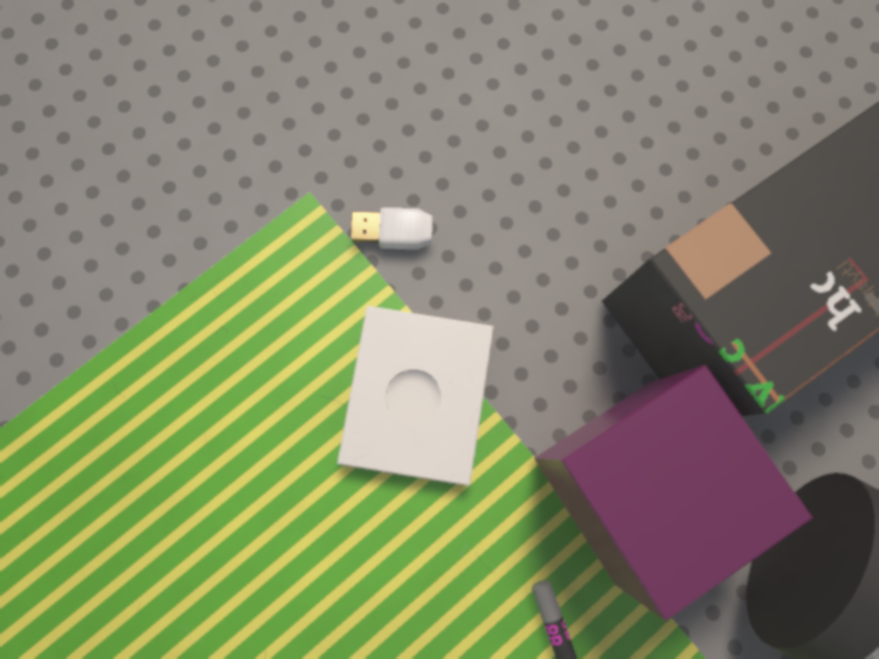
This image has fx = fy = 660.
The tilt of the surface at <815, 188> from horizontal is 0 degrees.
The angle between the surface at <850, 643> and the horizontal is 38 degrees.
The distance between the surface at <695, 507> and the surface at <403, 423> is 11.2 centimeters.
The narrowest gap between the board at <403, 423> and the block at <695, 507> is 2.5 centimeters.
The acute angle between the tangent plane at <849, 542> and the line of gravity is 0 degrees.
